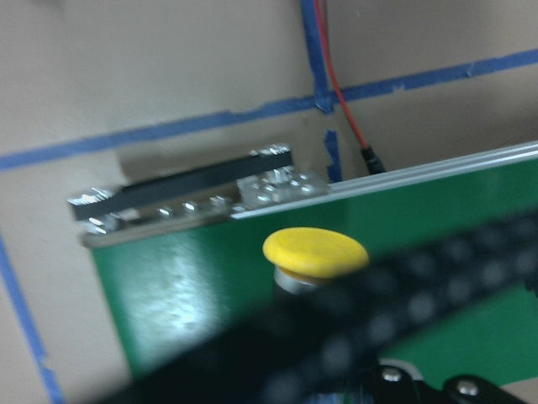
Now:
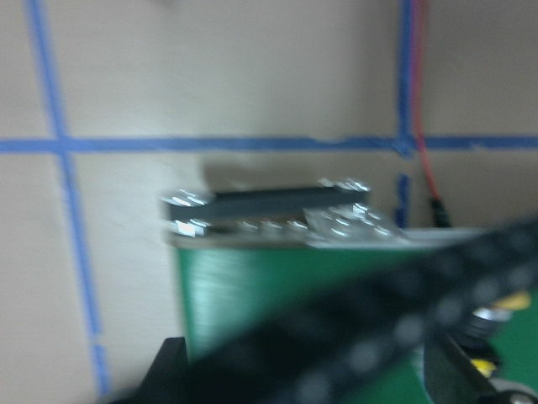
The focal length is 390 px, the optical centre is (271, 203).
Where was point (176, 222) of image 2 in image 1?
[92, 222]
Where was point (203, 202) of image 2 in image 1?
[109, 195]
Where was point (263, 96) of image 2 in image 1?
[167, 76]
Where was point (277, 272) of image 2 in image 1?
[206, 252]
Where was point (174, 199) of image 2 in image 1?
[82, 198]
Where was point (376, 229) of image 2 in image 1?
[303, 188]
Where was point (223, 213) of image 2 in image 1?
[137, 202]
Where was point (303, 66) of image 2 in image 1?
[202, 38]
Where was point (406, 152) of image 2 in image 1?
[327, 108]
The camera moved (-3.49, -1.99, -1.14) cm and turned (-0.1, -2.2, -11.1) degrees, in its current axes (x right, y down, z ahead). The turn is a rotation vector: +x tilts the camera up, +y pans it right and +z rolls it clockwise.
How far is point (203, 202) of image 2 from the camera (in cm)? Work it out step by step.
In image 1: (109, 195)
Lens distortion: small
Corrected for the turn = (109, 195) rotated by (0.1, 2.2, 11.1) degrees = (131, 165)
Parallax in x = 131 - 203 = -72 px
Pixels from centre = 131 - 271 = -140 px
Depth = (focal length · move right - pixels from centre · move ahead) / parallax = (390 · (-3.49) - (-140) · (-1.14)) / (-72) = (-1361.1 - 159.6) / (-72) = -1520.7 / (-72) = 21.1 cm
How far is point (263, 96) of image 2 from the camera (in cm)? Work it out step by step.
In image 1: (167, 76)
Lens distortion: small
Corrected for the turn = (167, 76) rotated by (0.1, 2.2, 11.1) degrees = (209, 60)
Parallax in x = 209 - 263 = -54 px
Pixels from centre = 209 - 271 = -62 px
Depth = (focal length · move right - pixels from centre · move ahead) / parallax = (390 · (-3.49) - (-62) · (-1.14)) / (-54) = (-1361.1 - 70.68) / (-54) = -1431.78 / (-54) = 26.5 cm
